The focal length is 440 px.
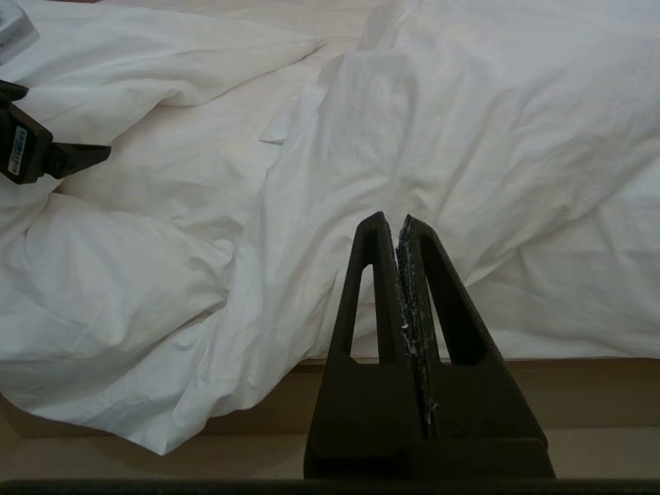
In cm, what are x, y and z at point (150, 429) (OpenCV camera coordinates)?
(-18.4, 18.8, 47.2)

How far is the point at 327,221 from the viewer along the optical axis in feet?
1.34

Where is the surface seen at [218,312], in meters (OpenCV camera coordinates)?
(-0.115, 0.067, 0.469)

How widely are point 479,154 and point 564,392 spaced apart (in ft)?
1.79

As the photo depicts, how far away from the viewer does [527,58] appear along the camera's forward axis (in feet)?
1.28

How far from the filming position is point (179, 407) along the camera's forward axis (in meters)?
0.43

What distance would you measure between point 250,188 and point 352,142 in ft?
0.40

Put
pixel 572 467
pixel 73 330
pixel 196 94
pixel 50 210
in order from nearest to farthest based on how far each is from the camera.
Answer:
pixel 73 330 → pixel 50 210 → pixel 196 94 → pixel 572 467

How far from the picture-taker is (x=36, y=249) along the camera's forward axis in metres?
0.40

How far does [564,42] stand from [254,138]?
0.32m

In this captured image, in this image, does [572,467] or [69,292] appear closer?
[69,292]

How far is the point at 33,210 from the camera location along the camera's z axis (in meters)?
0.42

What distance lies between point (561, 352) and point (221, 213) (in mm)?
434

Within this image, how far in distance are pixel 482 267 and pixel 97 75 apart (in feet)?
1.36

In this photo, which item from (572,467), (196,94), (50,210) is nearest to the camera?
(50,210)

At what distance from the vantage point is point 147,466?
32.27 inches

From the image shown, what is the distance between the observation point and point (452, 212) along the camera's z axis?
15.04 inches

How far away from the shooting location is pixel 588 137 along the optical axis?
38.2cm

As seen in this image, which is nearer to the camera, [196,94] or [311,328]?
[311,328]

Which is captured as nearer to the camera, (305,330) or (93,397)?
(305,330)

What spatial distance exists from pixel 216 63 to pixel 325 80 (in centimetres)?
13.3

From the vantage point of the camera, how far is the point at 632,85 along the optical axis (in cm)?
38.4

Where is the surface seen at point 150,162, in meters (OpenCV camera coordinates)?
(-0.191, -0.091, 0.490)
